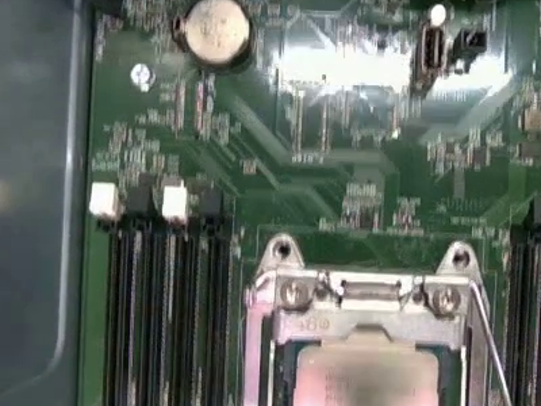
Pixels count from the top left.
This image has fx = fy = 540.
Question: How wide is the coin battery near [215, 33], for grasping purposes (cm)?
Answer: Just about 2.1 centimeters.

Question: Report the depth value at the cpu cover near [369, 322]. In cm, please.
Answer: Roughly 16.1 centimeters from the viewpoint.

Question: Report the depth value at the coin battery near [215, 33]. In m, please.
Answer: Approximately 0.162 meters.

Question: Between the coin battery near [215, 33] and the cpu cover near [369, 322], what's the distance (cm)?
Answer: Around 9.9 centimeters.

